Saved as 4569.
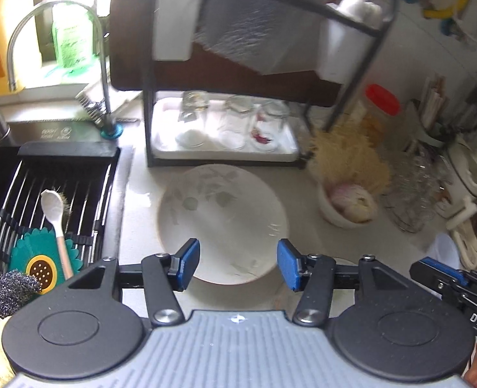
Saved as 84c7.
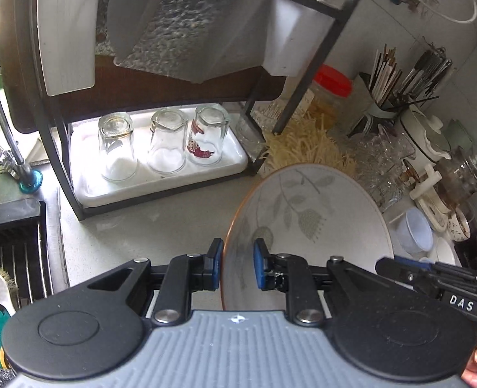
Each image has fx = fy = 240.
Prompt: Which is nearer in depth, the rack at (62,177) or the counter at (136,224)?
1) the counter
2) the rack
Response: 2

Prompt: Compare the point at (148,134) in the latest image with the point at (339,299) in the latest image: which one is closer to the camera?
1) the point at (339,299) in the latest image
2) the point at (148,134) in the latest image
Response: 1

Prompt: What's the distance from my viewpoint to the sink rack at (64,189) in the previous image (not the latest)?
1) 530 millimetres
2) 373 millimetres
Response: 2

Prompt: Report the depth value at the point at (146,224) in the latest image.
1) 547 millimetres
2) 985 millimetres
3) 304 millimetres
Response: 3

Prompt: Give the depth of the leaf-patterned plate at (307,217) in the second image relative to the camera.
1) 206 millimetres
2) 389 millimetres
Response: 1

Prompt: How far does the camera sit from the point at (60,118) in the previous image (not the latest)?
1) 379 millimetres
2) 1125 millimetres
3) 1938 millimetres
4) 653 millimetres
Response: 1

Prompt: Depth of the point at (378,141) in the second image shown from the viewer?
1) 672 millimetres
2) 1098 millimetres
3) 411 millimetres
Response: 3

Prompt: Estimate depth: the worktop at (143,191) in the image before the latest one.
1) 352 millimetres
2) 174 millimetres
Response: 1

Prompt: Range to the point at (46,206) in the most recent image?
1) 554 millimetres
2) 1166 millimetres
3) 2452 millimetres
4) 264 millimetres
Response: 4

